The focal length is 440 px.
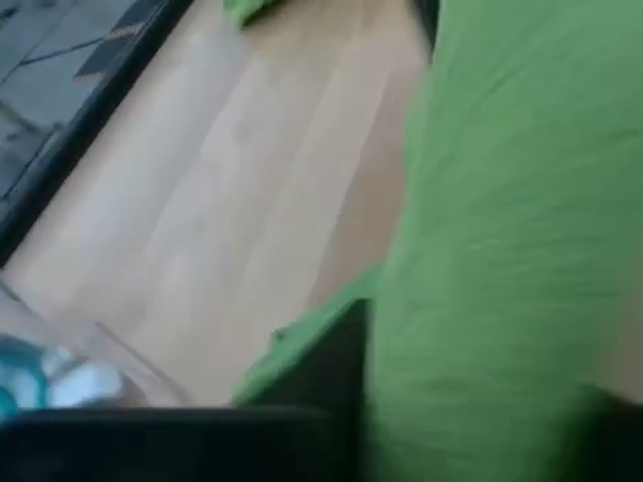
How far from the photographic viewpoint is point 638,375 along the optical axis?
0.124 metres

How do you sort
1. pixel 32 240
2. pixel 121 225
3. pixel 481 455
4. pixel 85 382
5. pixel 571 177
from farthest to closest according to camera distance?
pixel 32 240
pixel 121 225
pixel 85 382
pixel 571 177
pixel 481 455

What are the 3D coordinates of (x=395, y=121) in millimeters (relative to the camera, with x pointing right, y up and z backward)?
(42, 67, -240)

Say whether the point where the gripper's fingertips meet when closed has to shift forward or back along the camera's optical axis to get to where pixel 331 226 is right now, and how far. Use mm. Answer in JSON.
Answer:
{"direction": "forward", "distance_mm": 113}

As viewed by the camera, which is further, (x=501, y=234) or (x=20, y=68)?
(x=20, y=68)

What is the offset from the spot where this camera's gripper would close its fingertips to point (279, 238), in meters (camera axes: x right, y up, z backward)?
(-0.043, 0.021, -0.127)

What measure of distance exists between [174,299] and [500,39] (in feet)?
0.697

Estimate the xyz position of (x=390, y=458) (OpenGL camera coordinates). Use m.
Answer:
(0.012, -0.038, -0.075)

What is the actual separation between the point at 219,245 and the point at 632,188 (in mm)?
210

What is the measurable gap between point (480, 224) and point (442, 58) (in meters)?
0.039

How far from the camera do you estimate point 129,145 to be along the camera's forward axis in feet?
1.270

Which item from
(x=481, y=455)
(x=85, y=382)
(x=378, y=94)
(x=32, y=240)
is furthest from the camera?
(x=32, y=240)

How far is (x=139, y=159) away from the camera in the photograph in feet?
1.188

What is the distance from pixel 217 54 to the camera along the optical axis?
0.405 meters

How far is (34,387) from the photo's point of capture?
227 mm

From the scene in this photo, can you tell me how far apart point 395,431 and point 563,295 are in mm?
45

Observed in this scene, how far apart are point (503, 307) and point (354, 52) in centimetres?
25.8

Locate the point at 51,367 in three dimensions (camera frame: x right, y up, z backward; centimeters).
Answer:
(-13.8, -6.5, -23.5)

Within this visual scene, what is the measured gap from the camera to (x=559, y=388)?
0.059 m

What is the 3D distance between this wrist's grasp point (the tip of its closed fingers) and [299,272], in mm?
112

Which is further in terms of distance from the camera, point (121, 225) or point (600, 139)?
point (121, 225)

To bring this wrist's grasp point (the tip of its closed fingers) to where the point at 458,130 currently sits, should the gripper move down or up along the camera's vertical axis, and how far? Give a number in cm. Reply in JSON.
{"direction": "up", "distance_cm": 4.5}

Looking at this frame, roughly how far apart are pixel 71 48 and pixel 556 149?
4.355 m

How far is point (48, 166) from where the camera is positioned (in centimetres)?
40.8

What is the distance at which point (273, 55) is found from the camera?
35.2 centimetres

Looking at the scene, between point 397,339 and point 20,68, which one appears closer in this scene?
point 397,339

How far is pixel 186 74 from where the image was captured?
412 millimetres
